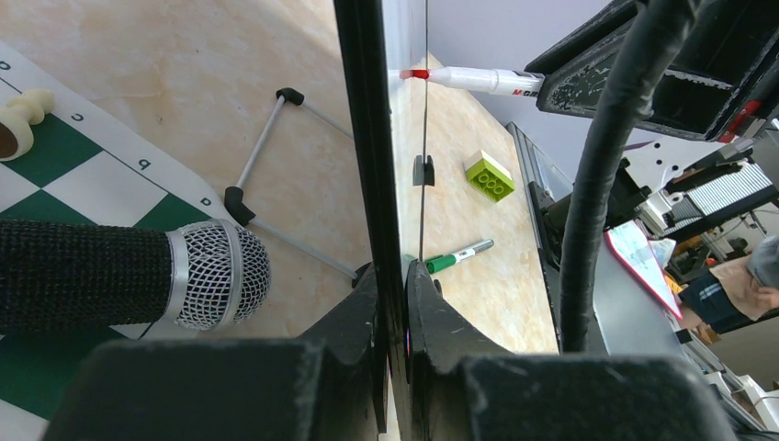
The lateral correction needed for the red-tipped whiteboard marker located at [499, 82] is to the right.
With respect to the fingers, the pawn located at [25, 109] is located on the left.
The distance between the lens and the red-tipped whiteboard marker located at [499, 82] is 169 millimeters.
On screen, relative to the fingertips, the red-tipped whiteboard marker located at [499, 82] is higher.
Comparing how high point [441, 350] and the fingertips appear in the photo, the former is lower.
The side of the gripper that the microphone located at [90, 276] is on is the left.
